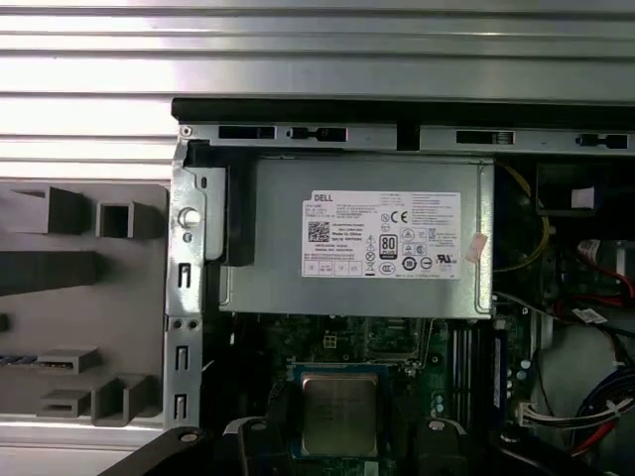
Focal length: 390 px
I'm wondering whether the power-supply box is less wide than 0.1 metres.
Yes
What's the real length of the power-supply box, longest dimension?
At its longest, the power-supply box measures roughly 0.115 metres.
